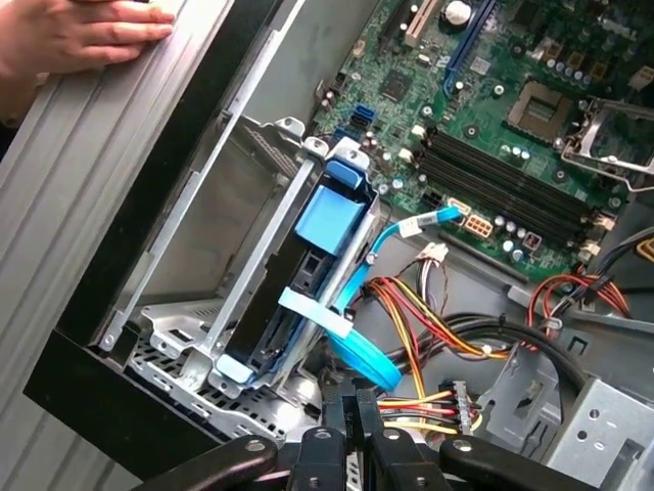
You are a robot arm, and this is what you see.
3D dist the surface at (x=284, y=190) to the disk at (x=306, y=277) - 174 mm.
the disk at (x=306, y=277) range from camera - 193 mm.
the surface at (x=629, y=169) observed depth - 284 mm.
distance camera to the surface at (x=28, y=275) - 390 mm.
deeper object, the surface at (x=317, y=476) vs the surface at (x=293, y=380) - The surface at (x=293, y=380).
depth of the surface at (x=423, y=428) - 157 mm.
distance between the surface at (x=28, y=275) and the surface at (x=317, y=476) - 419 mm.
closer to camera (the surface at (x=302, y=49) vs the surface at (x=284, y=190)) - The surface at (x=302, y=49).
